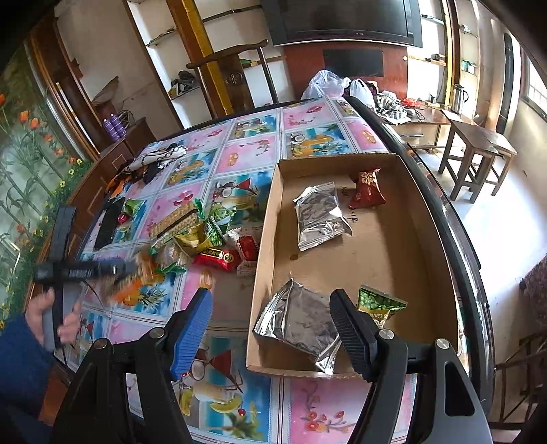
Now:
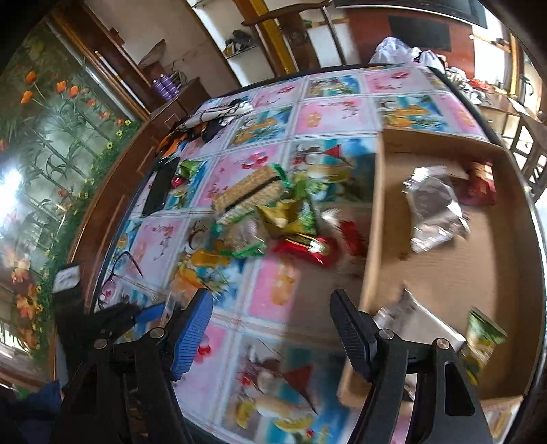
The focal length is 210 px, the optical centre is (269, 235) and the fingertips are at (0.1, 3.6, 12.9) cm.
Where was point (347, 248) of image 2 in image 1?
[243, 255]
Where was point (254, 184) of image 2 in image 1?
[179, 216]
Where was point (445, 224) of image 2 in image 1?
[327, 226]
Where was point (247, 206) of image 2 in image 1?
[172, 233]
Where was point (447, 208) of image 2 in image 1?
[329, 213]
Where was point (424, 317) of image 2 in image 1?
[305, 296]
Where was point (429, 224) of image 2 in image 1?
[313, 229]
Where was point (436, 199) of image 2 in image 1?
[319, 208]
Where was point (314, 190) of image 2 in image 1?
[223, 216]
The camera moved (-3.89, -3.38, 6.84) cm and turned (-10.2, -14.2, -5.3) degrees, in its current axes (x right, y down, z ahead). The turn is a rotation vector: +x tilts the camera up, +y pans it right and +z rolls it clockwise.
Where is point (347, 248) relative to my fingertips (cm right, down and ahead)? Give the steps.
Same point in image 1: (243, 255)
Lens distortion: too large to triangulate
Depth by eye ≈ 19.3 cm
Right of the camera ≈ 7.4 cm
Down from the camera ≈ 1.2 cm
From the fingertips = (right, down, depth) - fingertips = (7.4, 1.2, 19.3) - (0.1, 3.6, 12.9) = (7.3, -2.4, 6.4) cm
Would closing now pinch that exact spot? no
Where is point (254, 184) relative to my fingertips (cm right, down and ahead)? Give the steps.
Same point in image 1: (179, 216)
Lens distortion: too large to triangulate
Depth by eye ≈ 25.1 cm
Right of the camera = (x - centre x) * depth / focal length = (254 - 269) * 25.1 / 210 = -1.8 cm
Down from the camera = (y - centre y) * depth / focal length = (184 - 235) * 25.1 / 210 = -6.1 cm
From the fingertips = (right, down, depth) - fingertips = (-1.8, -6.1, 25.1) - (0.1, 3.6, 12.9) = (-1.9, -9.7, 12.2) cm
Would closing now pinch that exact spot? no
